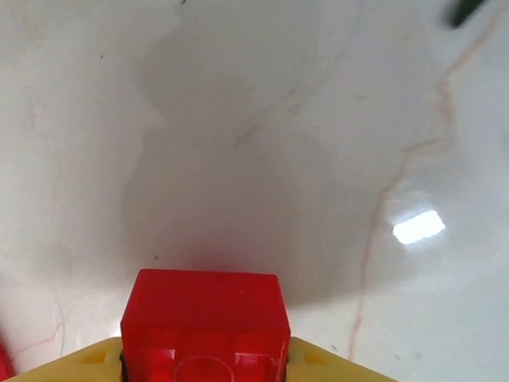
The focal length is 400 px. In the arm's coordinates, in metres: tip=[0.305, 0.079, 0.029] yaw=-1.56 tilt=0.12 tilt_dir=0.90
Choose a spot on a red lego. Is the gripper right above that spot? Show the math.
Red lego: at (205, 336)
Spot straight below the gripper: (203, 361)
Offset right in the picture: about 0.001 m
Offset up in the picture: about 0.019 m
Picture right, in the arm's axes = (cos(yaw), sin(yaw)) = (cos(-1.56), sin(-1.56)) = (0.011, -1.000)
Picture up, in the arm's axes = (-sin(yaw), cos(yaw)) = (1.000, 0.011)
Move = offset right * picture right + offset up * picture up = 0.001 * (0.011, -1.000) + 0.019 * (1.000, 0.011) = (0.019, -0.001) m
Goal = tip + move = (0.305, 0.079) + (0.019, -0.001) = (0.324, 0.078) m
Distance to move = sqrt(0.019^2 + (-0.001)^2) = 0.019 m
Lined up (within 0.02 m)? 0.019 < 0.02, so yes
